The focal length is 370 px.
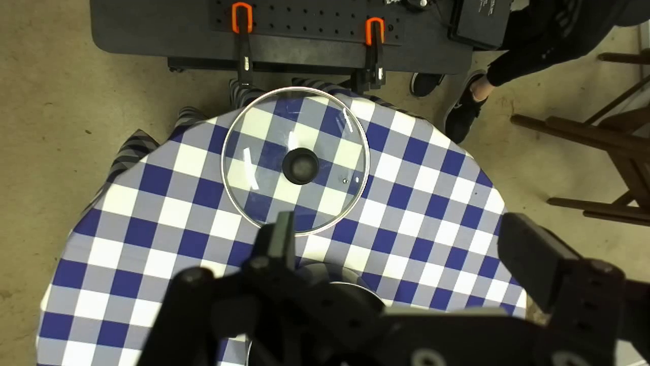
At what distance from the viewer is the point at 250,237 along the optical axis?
627mm

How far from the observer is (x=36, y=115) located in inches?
47.01

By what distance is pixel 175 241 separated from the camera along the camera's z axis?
602mm

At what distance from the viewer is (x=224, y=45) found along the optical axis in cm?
57.0

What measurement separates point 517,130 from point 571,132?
280mm

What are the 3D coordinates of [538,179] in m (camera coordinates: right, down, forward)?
(0.982, -0.021, 1.721)

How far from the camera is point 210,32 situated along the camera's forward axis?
0.561 meters

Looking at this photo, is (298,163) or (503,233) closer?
(503,233)

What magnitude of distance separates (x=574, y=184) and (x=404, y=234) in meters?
1.499

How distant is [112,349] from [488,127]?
1.539 m

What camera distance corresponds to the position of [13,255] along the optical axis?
49.62 inches

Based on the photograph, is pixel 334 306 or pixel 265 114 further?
pixel 265 114

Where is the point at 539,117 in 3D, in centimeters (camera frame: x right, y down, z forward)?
(95.2, -29.6, 166.1)

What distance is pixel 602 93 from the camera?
171.4cm

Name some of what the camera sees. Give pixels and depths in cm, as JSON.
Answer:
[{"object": "orange-and-black clamps", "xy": [375, 56], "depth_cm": 61.3}]

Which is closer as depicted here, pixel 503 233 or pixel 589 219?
pixel 503 233

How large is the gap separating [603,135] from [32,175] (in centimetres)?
190.5

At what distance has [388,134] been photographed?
2.143 ft
